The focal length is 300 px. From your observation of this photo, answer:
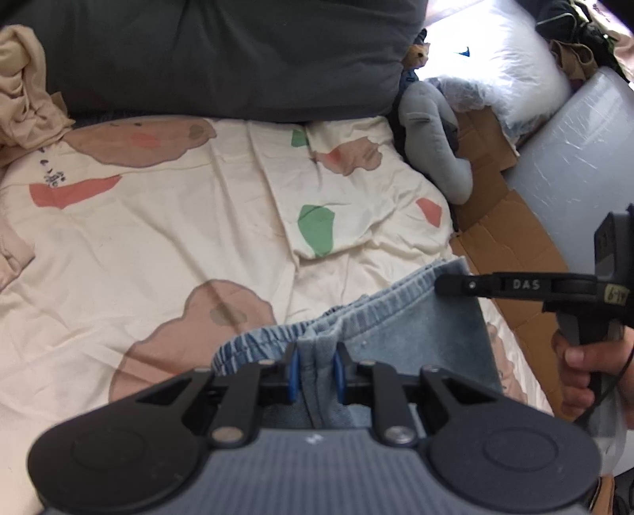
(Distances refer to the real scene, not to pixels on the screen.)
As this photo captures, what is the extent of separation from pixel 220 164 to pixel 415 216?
341mm

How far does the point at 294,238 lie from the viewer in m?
0.308

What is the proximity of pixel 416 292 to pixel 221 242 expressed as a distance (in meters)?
0.181

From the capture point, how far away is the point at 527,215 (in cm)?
59.8

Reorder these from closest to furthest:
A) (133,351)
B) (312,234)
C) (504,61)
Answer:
(133,351), (312,234), (504,61)

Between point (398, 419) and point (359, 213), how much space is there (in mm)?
373

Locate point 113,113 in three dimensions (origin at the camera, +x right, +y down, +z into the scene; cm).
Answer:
(-26.9, -22.3, 28.0)

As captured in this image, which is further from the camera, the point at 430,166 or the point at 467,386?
the point at 430,166

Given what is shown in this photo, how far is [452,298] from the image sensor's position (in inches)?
9.49

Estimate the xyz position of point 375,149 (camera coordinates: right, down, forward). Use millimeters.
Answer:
(115, -242, 503)

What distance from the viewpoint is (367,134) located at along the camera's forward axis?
1.694 feet

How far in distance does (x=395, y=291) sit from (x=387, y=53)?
507 mm

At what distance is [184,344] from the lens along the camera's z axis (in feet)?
0.643

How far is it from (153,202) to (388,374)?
261 mm

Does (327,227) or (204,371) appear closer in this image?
(204,371)

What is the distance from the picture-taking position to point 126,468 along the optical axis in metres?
0.041

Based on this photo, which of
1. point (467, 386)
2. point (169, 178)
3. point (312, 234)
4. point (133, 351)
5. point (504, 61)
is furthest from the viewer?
point (504, 61)

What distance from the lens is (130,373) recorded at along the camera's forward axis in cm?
15.5

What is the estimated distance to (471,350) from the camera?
0.774 feet

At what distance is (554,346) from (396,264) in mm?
262

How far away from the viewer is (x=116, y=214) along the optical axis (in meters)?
0.219

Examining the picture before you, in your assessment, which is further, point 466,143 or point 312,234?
point 466,143

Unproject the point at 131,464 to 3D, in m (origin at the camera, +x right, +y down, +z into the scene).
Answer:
(-0.037, 0.038, 0.043)
